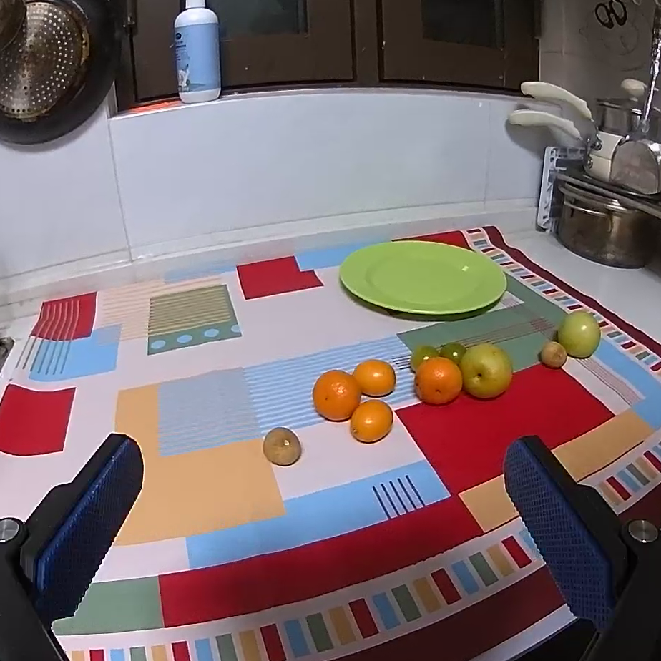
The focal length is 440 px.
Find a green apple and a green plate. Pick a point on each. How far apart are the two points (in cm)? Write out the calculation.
Green apple: pixel (485, 368), depth ≈ 35.2 cm
Green plate: pixel (413, 277), depth ≈ 58.5 cm
Offset in the image plane ≈ 9.5 cm
Depth offset = 58.5 - 35.2 = 23.3 cm
Distance = √(offset in the image plane² + depth offset²) = √(9.5² + 23.3²) = 25.2 cm
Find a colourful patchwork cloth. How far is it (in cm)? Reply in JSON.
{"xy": [258, 596], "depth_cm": 22.1}
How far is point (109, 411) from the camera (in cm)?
36.9
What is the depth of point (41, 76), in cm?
39.1
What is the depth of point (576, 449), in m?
0.304
